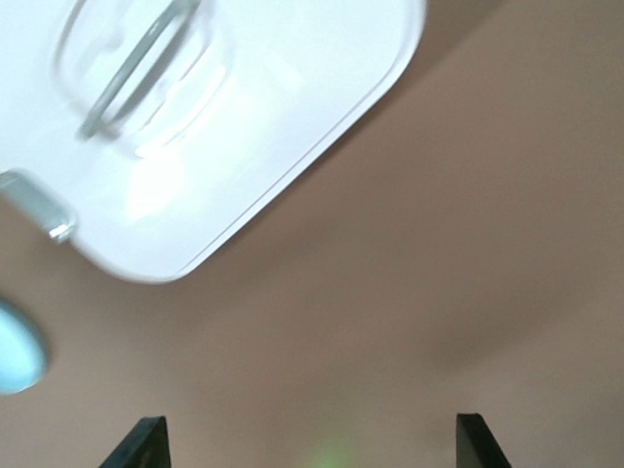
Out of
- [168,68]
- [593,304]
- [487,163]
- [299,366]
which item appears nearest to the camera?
[168,68]

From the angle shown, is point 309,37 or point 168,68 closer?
point 309,37

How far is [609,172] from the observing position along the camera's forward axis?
0.43 m

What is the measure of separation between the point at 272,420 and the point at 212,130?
0.52 metres

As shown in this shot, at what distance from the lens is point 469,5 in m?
0.40

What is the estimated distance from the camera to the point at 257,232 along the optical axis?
556 mm

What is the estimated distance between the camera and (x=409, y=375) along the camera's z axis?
24.09 inches

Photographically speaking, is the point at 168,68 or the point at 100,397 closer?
the point at 168,68

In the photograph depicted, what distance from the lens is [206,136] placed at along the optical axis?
338 millimetres

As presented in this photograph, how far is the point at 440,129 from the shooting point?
453 mm

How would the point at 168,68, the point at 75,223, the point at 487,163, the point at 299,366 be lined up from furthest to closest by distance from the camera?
the point at 299,366 > the point at 487,163 > the point at 75,223 > the point at 168,68

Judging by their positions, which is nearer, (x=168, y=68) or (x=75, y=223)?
(x=168, y=68)

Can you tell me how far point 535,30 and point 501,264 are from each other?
0.23 metres

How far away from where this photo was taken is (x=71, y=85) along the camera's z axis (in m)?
0.34

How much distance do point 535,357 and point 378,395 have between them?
0.21 meters

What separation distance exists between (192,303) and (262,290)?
0.335 feet

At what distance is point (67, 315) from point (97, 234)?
0.36 metres

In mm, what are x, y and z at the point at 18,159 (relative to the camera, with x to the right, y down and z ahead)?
(-220, -56, 381)

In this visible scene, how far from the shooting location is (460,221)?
0.49m

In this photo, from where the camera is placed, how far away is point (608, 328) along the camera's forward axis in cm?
51.5

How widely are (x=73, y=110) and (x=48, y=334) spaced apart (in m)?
0.49

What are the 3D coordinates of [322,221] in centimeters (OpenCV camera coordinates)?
(1.2, -1.3, 53.0)

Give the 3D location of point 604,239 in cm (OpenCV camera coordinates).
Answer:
(29.2, 0.5, 46.6)
